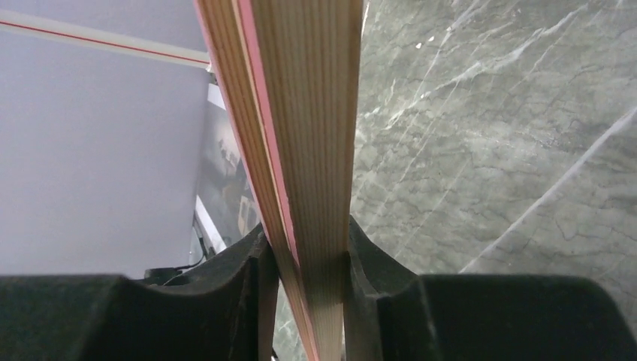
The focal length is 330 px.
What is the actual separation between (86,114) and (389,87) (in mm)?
647

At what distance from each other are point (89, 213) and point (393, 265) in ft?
2.642

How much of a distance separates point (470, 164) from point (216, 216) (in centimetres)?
54.0

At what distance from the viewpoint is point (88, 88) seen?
2.033ft

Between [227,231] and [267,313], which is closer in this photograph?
[267,313]

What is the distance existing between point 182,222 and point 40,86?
0.392 metres

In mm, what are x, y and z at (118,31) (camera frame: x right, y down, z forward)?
(-392, -281, 613)

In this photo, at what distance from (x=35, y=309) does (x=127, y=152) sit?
2.538 feet

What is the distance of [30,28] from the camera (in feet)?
1.329

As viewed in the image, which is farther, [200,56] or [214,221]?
[214,221]

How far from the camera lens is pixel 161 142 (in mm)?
720

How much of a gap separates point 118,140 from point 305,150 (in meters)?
0.742

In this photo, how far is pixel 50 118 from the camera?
0.607 meters

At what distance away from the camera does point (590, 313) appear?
0.031 metres

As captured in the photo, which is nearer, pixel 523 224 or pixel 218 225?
pixel 523 224

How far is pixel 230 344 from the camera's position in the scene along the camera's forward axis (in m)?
0.062

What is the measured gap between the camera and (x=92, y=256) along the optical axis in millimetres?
728

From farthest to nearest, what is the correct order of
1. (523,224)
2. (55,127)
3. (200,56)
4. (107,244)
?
(107,244), (55,127), (200,56), (523,224)

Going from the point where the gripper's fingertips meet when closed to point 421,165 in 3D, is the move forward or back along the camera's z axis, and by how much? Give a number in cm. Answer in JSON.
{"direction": "forward", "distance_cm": 6.8}

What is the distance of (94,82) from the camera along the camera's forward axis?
0.622m

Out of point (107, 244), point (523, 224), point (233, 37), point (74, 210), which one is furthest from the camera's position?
point (107, 244)

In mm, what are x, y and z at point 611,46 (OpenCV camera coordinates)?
(120, -55, 134)

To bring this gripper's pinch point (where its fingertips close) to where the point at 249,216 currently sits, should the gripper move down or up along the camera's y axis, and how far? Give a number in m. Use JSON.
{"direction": "down", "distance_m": 0.037}

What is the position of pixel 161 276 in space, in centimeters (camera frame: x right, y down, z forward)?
(-25.6, 15.3, 51.1)

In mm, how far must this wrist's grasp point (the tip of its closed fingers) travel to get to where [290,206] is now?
67

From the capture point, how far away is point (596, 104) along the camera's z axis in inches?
5.43

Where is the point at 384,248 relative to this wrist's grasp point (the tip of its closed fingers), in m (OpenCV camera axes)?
(0.051, 0.033, 0.095)
